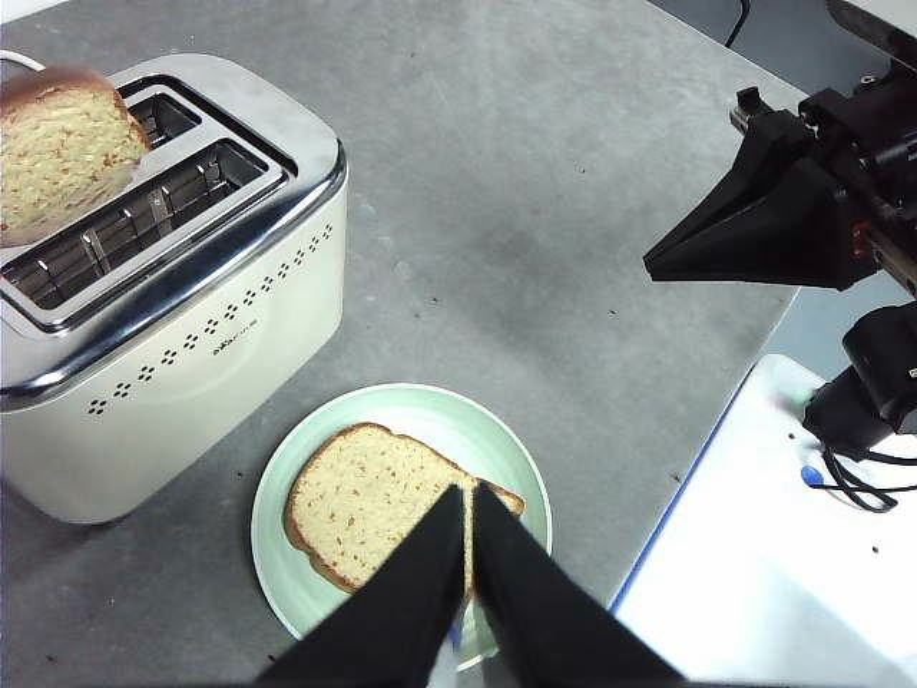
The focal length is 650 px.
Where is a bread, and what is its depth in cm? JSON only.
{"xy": [72, 144], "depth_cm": 34.0}
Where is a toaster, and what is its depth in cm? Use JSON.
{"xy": [166, 308], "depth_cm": 31.6}
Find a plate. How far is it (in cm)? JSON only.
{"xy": [453, 423], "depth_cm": 51.3}
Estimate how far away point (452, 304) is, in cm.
58.0
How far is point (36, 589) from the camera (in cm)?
39.9
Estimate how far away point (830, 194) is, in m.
0.273
